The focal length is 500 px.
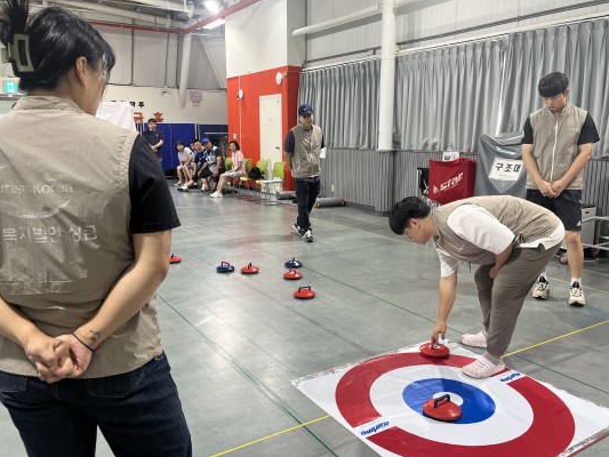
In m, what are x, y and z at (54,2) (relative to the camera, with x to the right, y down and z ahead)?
(-6.29, -5.67, 12.36)

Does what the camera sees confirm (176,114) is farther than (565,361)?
Yes

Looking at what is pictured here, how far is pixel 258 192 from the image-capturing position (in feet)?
37.4

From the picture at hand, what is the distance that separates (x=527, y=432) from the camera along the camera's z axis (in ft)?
7.27

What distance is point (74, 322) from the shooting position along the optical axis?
0.97m

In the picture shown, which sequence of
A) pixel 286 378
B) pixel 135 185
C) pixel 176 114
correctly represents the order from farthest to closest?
pixel 176 114 → pixel 286 378 → pixel 135 185

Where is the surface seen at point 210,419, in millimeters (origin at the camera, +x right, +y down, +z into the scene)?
(-435, 887, 2328)

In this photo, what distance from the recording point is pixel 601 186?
17.7 feet

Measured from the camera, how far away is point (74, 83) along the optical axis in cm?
99

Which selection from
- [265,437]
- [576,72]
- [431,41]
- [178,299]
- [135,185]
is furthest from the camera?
[431,41]

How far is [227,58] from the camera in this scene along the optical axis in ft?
39.7

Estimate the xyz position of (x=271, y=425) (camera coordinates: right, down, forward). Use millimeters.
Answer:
(-151, 895, 2281)

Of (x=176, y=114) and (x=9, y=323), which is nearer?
(x=9, y=323)

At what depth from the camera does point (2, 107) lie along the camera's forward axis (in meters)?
12.9

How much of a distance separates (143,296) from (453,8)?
24.2 feet

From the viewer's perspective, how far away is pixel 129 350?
100 centimetres

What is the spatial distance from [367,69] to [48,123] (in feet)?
26.5

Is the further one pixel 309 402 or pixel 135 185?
pixel 309 402

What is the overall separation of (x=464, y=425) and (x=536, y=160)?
2510 mm

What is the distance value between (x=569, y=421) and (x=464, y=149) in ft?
17.4

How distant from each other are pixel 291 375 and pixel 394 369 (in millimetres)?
574

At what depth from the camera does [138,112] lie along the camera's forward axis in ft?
46.8

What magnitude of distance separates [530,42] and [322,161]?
15.4 feet
